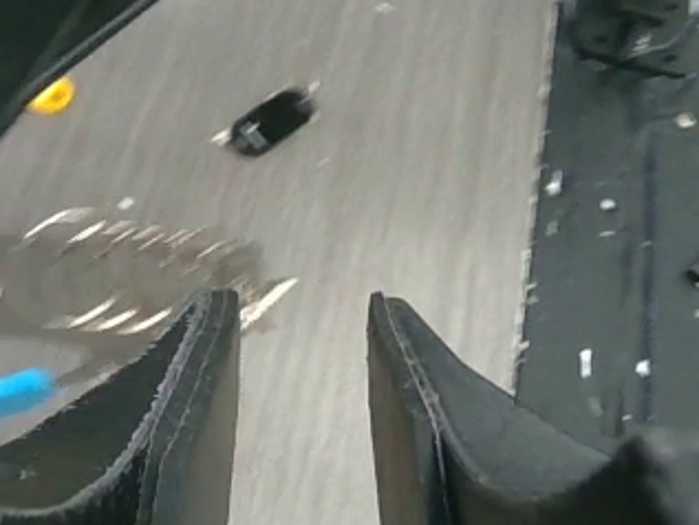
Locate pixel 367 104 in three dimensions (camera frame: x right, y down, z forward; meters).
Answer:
(0.009, -0.082, 0.446)

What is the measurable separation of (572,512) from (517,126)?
42.9 centimetres

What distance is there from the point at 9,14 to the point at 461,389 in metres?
0.10

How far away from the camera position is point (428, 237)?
16.38 inches

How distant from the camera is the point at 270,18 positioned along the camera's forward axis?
0.46 m

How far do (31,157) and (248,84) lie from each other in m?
0.11

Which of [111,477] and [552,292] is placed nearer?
[111,477]

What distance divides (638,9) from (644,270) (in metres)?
0.17

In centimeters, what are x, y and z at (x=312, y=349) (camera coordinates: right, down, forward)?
(-1.7, 3.7, 38.0)

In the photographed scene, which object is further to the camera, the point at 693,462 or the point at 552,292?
the point at 552,292

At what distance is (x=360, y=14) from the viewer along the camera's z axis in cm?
47.4

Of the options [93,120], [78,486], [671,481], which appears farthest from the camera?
[93,120]

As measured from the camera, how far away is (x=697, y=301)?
0.42 m

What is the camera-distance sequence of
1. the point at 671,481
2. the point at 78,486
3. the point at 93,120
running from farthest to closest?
the point at 93,120 > the point at 78,486 > the point at 671,481

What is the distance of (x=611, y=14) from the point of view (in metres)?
0.49

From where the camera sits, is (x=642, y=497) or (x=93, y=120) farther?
(x=93, y=120)

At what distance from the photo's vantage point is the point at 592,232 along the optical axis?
434 millimetres

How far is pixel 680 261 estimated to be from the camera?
0.43m

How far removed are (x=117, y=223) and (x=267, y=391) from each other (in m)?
0.10

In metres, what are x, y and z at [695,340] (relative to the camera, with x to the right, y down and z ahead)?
(0.163, 0.036, 0.415)

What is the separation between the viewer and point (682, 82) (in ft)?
1.60

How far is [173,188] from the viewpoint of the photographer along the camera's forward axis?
40.4 centimetres

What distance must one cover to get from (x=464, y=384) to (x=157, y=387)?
0.04 meters
